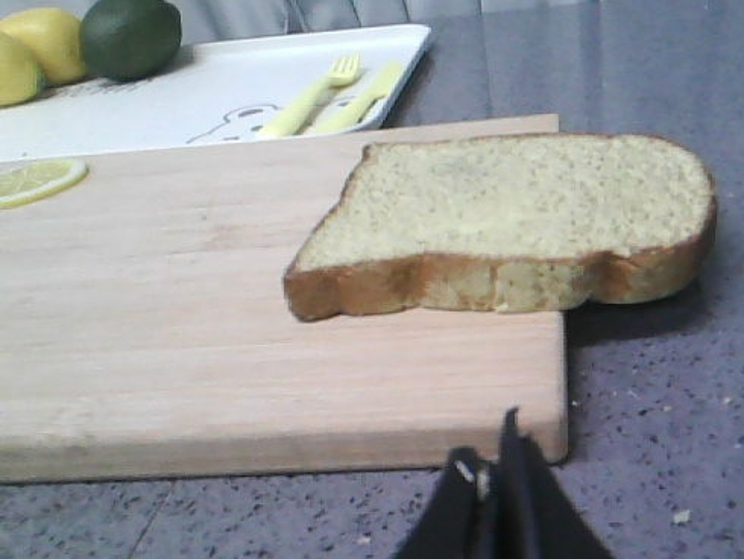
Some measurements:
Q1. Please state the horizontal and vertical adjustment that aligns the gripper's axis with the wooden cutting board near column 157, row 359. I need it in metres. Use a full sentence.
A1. To center the wooden cutting board near column 157, row 359 on the tool axis, the gripper moves 0.110 metres left and 0.034 metres down.

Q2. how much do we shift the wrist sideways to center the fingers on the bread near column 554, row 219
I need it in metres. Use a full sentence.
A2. To be in line with the bread near column 554, row 219, the fingertips should slide 0.022 metres right.

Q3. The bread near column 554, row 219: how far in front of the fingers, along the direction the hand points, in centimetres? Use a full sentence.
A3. Along the gripper's pointing direction, the bread near column 554, row 219 lies ahead of the fingertips by 15.7 centimetres.

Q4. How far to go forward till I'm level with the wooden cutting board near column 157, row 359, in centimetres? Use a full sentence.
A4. Along where the gripper points, the separation between its tips and the wooden cutting board near column 157, row 359 is 12.4 centimetres.

